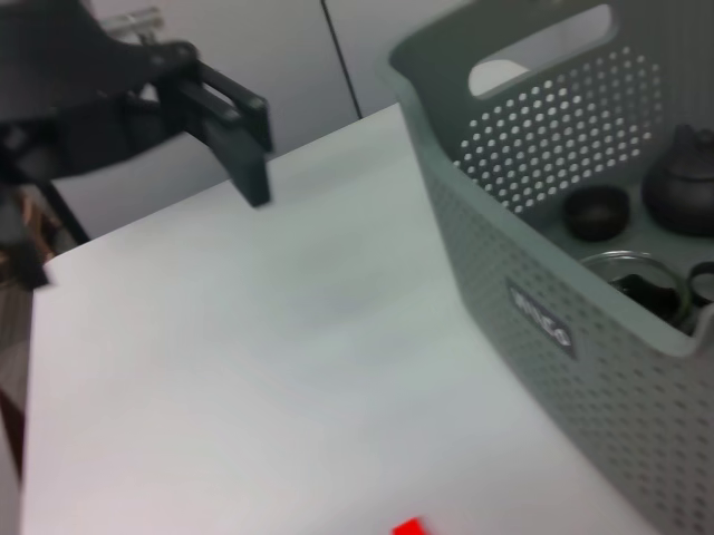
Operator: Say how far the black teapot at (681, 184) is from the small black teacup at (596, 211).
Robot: Estimated: 6.1 cm.
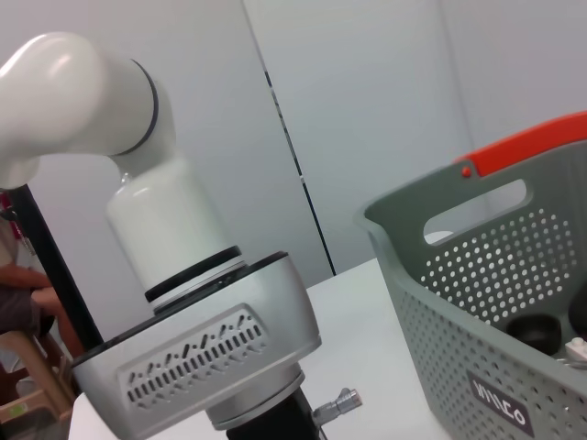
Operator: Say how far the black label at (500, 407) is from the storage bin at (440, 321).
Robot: Estimated: 5.9 cm.
